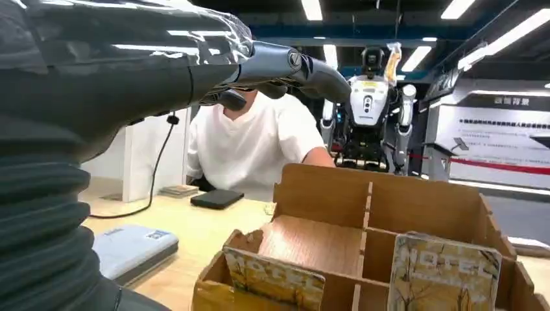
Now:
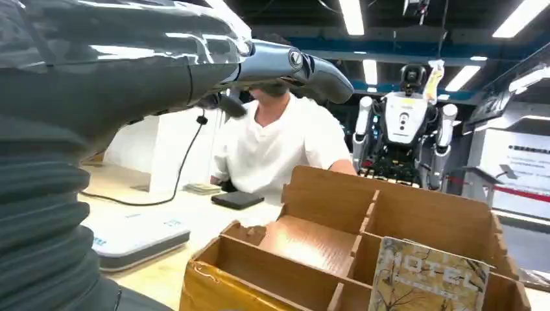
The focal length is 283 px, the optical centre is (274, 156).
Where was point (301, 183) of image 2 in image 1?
[293, 181]
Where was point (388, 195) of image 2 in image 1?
[379, 186]
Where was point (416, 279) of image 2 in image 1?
[432, 273]
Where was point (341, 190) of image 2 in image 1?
[334, 185]
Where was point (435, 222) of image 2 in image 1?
[427, 208]
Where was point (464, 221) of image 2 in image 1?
[454, 205]
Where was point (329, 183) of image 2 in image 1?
[321, 179]
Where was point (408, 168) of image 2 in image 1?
[374, 149]
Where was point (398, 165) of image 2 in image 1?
[365, 147]
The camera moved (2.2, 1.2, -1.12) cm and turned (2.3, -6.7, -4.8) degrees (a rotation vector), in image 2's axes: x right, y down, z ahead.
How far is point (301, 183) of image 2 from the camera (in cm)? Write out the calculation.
Match in image 1: (293, 181)
Lens distortion: small
With the camera's turn undone = (293, 181) rotated by (-2.3, 6.7, 4.8) degrees = (324, 196)
Disparity in x = 324 - 301 = 23 px
Pixels from centre = 324 - 274 = 50 px
Depth = (focal length · move right - pixels from centre · move ahead) / disparity = (283 · 2.2 - 50 · (-1.12)) / 23 = (622.6 - (-56)) / 23 = 678.6 / 23 = 29.5 cm
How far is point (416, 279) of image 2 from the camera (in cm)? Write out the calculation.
Match in image 1: (432, 273)
Lens distortion: small
With the camera's turn undone = (432, 273) rotated by (-2.3, 6.7, 4.8) degrees = (470, 312)
Disparity in x = 470 - 416 = 54 px
Pixels from centre = 470 - 274 = 196 px
Depth = (focal length · move right - pixels from centre · move ahead) / disparity = (283 · 2.2 - 196 · (-1.12)) / 54 = (622.6 - (-219.52)) / 54 = 842.12 / 54 = 15.6 cm
